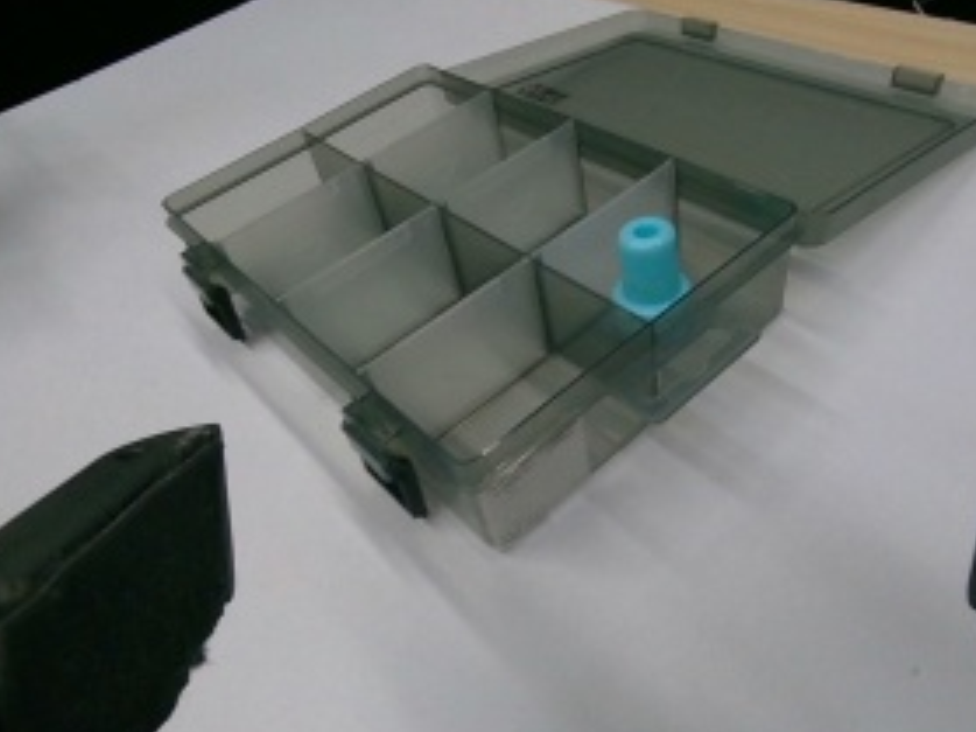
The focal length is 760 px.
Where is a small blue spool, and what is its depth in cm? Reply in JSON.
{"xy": [652, 288], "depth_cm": 23.6}
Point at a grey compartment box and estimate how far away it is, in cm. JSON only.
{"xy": [404, 239], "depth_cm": 25.5}
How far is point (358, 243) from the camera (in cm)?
30.1
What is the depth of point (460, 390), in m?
0.235
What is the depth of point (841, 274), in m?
0.260
